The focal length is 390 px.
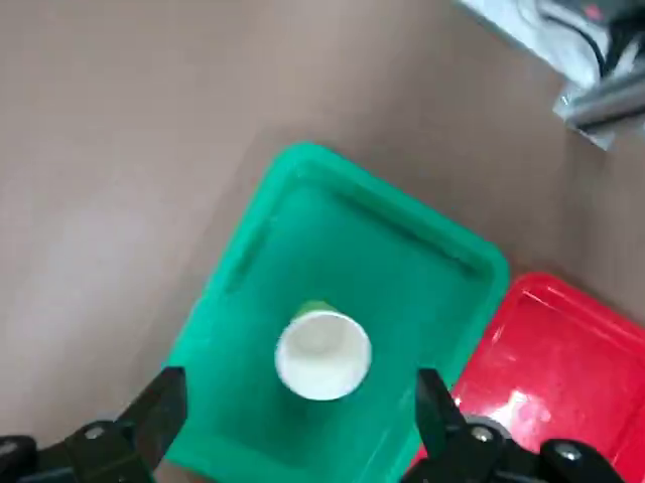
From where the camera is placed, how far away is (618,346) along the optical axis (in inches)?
17.34

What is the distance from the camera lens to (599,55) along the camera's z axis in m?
0.39

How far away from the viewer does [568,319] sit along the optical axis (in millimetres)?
432

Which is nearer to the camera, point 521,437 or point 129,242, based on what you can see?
point 129,242

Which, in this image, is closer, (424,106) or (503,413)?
(424,106)

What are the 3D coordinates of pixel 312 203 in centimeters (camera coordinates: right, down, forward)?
(-1.2, -4.5, 40.4)

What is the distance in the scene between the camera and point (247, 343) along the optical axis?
409mm

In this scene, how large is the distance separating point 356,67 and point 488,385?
1.211 ft

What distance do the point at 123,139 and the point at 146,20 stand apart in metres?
0.12

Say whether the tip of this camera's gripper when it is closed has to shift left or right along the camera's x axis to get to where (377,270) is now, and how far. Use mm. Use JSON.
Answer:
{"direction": "right", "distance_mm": 64}

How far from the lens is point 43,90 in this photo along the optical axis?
37.0 centimetres

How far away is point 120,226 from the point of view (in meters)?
0.39

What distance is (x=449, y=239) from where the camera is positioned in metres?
0.39

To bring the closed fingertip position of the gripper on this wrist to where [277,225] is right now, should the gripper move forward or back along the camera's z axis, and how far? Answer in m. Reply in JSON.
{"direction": "forward", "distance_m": 0.238}

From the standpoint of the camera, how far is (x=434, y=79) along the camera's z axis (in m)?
0.40

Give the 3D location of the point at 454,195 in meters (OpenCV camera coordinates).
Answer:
(0.138, -0.055, 0.415)

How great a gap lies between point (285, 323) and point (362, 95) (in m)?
0.25

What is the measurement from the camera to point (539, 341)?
16.98 inches

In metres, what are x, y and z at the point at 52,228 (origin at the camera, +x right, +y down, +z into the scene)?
(-0.267, -0.018, 0.381)

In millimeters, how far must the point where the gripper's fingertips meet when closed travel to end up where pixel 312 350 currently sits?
144

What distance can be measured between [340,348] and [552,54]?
371mm

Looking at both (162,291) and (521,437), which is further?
(521,437)

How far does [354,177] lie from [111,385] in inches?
12.83

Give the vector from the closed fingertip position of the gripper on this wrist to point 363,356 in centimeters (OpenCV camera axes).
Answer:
(3.8, 3.3, 14.2)

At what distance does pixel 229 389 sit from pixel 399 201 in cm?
26.2
